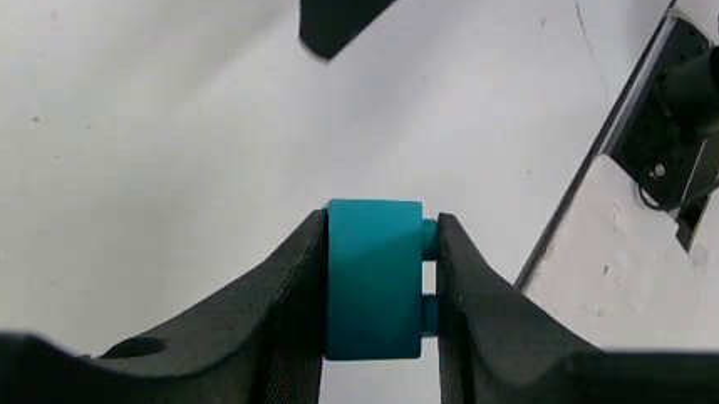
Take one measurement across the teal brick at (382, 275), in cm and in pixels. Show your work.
Real span ≈ 3.1 cm
Opposite edges: (381, 360), (384, 201)
Apparent span = √((384 − 381)² + (360 − 201)²) = 159 px
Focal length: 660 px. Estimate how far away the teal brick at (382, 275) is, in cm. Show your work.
Depth = focal length × real span ÷ apparent span = 660 × 3.1 ÷ 159 = 12.9 cm
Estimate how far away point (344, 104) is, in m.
0.432
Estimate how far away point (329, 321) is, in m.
0.127
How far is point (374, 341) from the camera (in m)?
0.128
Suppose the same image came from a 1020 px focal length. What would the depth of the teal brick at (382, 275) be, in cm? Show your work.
Depth = focal length × real span ÷ apparent span = 1020 × 3.1 ÷ 159 = 19.9 cm
